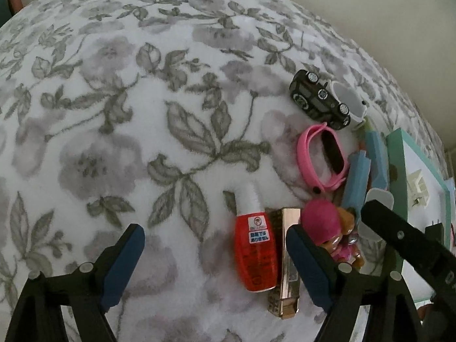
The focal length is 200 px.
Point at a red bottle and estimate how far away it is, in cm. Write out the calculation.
Position in the image: (255, 248)
Edges: (234, 240), (273, 234)
Apparent size = √((273 - 234)² + (240 - 234)²) = 39 px
Actual size ≈ 2.5 cm
Distance from the camera = focal length × actual size / apparent size = 200 × 2.5 / 39 = 12.8 cm
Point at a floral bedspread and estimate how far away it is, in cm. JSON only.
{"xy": [133, 94], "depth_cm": 15.4}
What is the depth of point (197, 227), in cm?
13.2
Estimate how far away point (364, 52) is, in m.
0.292
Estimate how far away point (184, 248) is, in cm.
12.6
